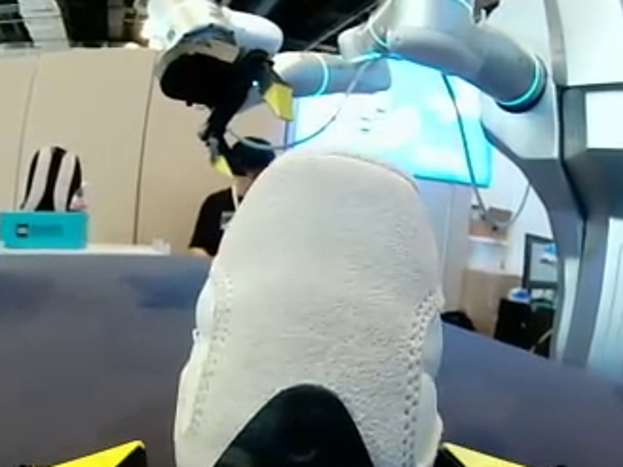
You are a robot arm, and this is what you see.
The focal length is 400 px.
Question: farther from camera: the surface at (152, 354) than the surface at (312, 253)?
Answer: Yes

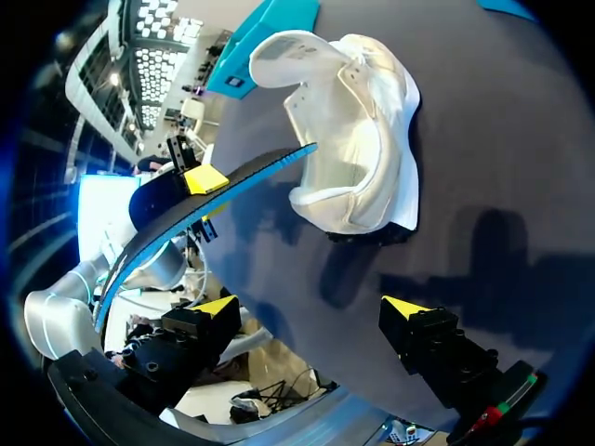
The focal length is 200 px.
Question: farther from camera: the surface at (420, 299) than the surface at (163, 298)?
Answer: No

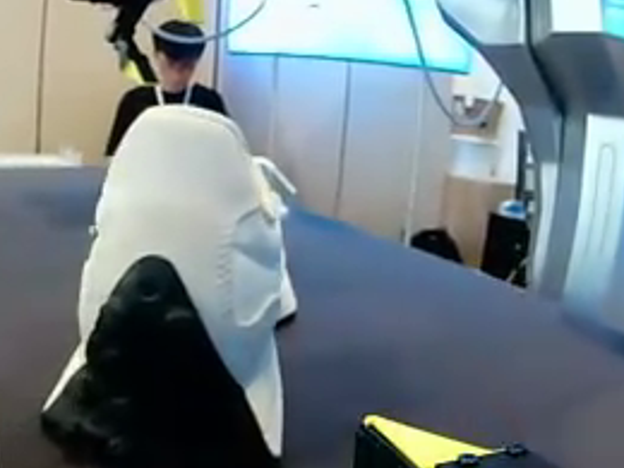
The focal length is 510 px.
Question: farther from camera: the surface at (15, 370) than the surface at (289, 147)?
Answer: No

